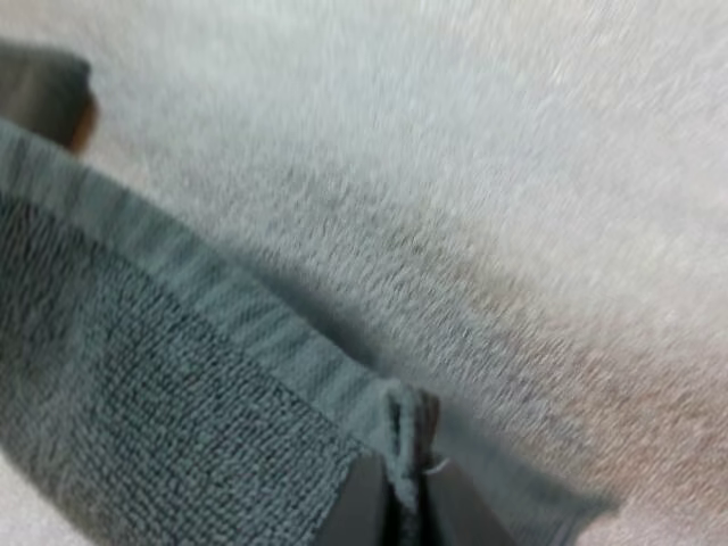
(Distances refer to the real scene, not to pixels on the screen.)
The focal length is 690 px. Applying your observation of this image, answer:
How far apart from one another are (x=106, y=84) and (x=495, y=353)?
0.31 metres

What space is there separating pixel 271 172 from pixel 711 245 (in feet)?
0.79

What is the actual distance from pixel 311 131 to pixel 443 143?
0.08 meters

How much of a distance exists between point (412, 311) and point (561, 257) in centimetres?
8.1

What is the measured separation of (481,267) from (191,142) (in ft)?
0.66

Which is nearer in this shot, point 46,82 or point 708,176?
point 708,176

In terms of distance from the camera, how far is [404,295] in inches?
14.62

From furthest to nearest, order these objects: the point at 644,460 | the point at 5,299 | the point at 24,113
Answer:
the point at 24,113 > the point at 644,460 > the point at 5,299

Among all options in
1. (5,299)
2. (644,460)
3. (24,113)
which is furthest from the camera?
(24,113)

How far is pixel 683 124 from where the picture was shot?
0.34 m

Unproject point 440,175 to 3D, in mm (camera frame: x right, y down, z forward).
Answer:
(37, -59, 378)

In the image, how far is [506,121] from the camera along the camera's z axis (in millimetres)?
373

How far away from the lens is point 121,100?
1.506ft

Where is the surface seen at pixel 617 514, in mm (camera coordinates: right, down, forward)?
(111, 105, 318)

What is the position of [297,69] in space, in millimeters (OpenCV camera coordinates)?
(-45, -129, 421)

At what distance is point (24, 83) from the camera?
43.9 centimetres

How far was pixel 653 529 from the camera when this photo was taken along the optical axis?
312mm

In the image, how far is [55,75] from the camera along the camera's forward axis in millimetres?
443

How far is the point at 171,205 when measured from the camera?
1.410ft

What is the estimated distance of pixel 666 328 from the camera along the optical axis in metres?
0.33

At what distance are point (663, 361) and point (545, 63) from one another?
0.17 meters

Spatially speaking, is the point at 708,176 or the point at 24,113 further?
the point at 24,113

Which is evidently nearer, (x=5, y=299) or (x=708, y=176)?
(x=5, y=299)
